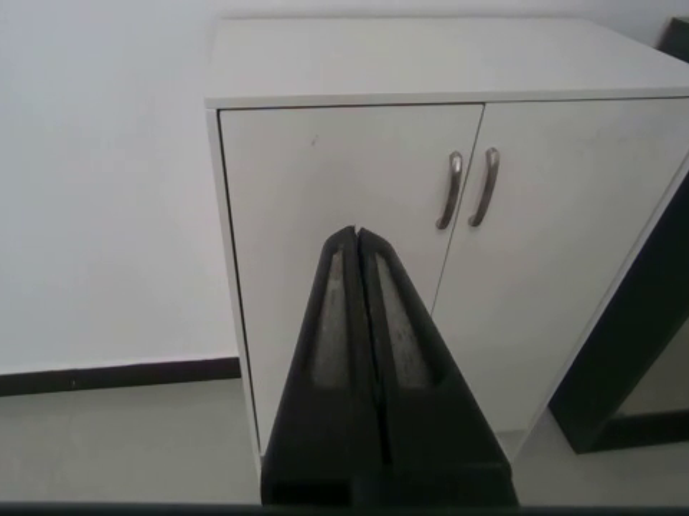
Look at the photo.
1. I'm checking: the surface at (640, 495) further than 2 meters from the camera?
no
